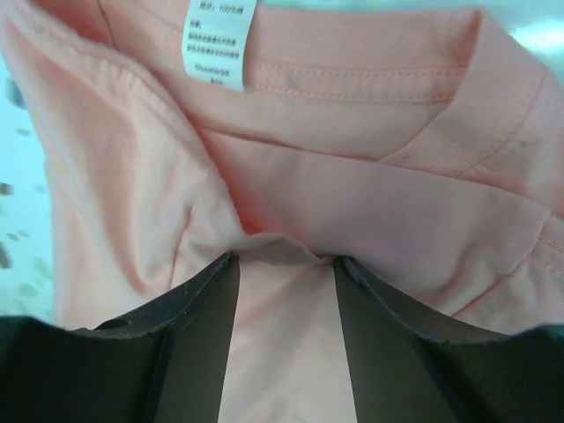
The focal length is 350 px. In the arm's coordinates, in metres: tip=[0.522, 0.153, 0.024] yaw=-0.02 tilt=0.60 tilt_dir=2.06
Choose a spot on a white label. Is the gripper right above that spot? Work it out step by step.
White label: pixel (218, 24)
Going straight down, the gripper lands at: (290, 252)
Gap right in the picture ≈ -0.027 m
Gap up in the picture ≈ 0.091 m
Picture right, in the arm's axes = (cos(yaw), sin(yaw)) = (cos(-0.02), sin(-0.02)) = (1.000, -0.020)
Picture up, in the arm's axes = (-sin(yaw), cos(yaw)) = (0.020, 1.000)
Move = gap right × picture right + gap up × picture up = -0.027 × (1.000, -0.020) + 0.091 × (0.020, 1.000) = (-0.025, 0.092) m
Target = tip + move = (0.522, 0.153) + (-0.025, 0.092) = (0.497, 0.245) m
Distance to move = √((-0.025)² + 0.092²) = 0.095 m
Lined up (within 0.02 m)? 0.095 ≥ 0.02, so no
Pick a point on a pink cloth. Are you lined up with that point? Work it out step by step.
Pink cloth: pixel (390, 140)
Going straight down, the gripper lands at: (290, 252)
Gap right in the picture ≈ 0.038 m
Gap up in the picture ≈ 0.051 m
Picture right, in the arm's axes = (cos(yaw), sin(yaw)) = (cos(-0.02), sin(-0.02)) = (1.000, -0.020)
Picture up, in the arm's axes = (-sin(yaw), cos(yaw)) = (0.020, 1.000)
Move = gap right × picture right + gap up × picture up = 0.038 × (1.000, -0.020) + 0.051 × (0.020, 1.000) = (0.039, 0.050) m
Target = tip + move = (0.522, 0.153) + (0.039, 0.050) = (0.561, 0.203) m
Distance to move = √(0.039² + 0.050²) = 0.063 m
Lined up (within 0.02 m)? 0.063 ≥ 0.02, so no
